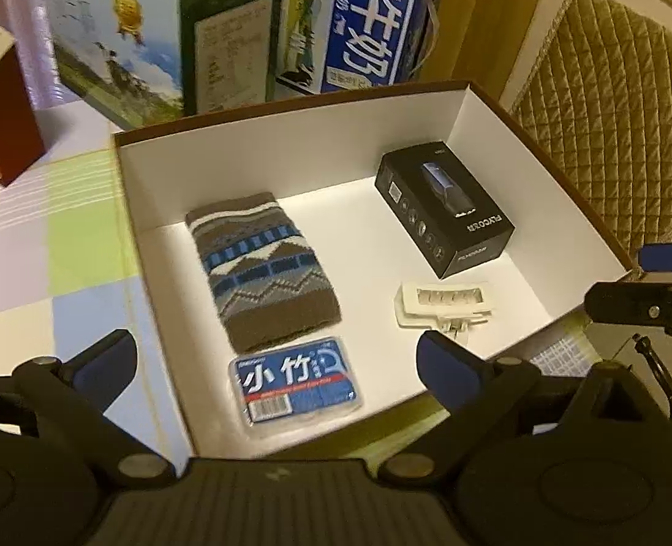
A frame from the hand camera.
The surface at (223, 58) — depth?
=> 363 millimetres
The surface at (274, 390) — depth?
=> 303 millimetres
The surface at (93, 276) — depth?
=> 356 millimetres
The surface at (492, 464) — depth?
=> 63 millimetres
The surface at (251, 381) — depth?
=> 303 millimetres
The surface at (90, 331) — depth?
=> 328 millimetres
